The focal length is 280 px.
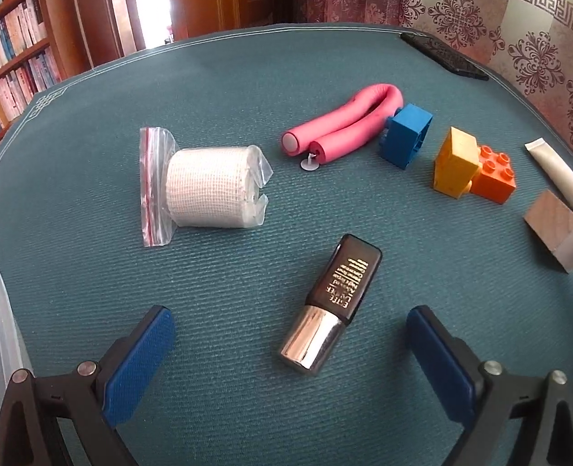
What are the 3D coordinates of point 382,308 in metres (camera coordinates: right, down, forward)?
(0.043, 0.034, 0.117)

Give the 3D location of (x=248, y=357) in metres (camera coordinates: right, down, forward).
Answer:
(-0.015, 0.051, 0.106)

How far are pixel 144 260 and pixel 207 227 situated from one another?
0.124ft

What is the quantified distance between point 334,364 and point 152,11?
306.1 cm

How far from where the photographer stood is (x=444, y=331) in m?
0.084

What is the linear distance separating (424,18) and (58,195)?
0.662 meters

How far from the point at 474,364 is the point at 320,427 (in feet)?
0.202

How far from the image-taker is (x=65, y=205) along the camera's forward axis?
0.505ft

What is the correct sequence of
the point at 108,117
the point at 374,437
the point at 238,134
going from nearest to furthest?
1. the point at 374,437
2. the point at 238,134
3. the point at 108,117

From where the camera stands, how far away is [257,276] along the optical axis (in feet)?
0.417

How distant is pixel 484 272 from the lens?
0.408 feet

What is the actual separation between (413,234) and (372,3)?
1.918 feet

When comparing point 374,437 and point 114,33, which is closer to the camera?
point 374,437

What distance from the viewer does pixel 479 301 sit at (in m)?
0.116

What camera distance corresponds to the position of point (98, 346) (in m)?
0.103

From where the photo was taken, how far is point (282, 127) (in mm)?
191

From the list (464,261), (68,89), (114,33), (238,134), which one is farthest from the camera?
(114,33)

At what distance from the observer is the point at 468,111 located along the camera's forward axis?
8.64 inches

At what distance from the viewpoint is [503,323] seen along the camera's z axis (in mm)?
107

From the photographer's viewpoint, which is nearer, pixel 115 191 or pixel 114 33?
pixel 115 191

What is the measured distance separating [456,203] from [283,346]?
135 millimetres

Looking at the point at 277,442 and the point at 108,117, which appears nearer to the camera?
the point at 277,442

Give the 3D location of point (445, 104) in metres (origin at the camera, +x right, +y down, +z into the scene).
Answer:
(0.159, -0.127, 0.224)
